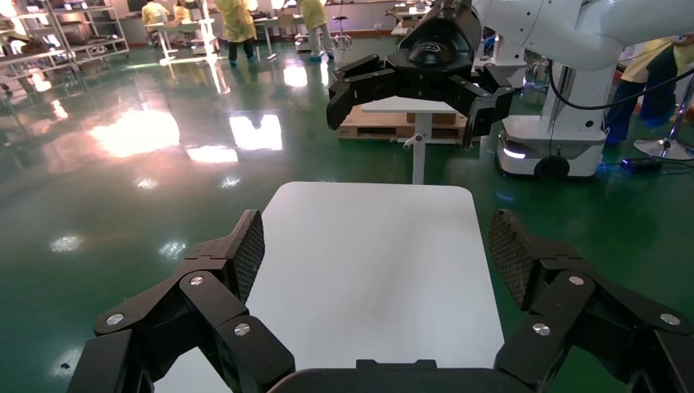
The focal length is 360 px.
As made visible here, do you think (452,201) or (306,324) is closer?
(306,324)

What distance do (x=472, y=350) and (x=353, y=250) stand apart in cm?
30.8

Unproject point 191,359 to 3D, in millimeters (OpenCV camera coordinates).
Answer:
(-241, 244, 543)

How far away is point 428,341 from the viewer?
0.60 meters

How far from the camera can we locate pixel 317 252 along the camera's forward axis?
0.77 m

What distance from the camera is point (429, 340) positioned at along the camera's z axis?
60.1 cm

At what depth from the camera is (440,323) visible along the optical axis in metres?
0.63

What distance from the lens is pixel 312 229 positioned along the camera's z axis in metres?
0.84

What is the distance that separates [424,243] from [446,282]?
0.394 ft

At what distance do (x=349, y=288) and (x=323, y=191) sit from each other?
35.3 cm

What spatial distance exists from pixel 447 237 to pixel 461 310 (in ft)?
0.70

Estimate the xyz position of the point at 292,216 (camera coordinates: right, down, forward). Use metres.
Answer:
(-0.136, 0.038, 0.874)

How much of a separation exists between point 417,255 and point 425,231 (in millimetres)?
91

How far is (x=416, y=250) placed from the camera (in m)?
0.79

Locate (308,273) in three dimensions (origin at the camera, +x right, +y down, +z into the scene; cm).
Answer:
(-8.0, 14.6, 72.0)

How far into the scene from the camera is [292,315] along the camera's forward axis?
0.63 metres

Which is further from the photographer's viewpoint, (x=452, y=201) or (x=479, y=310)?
(x=452, y=201)

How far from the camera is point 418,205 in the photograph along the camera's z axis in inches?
37.09

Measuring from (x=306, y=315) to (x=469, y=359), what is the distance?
28.2 centimetres

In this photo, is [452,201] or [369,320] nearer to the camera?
[369,320]

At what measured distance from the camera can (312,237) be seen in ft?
2.66
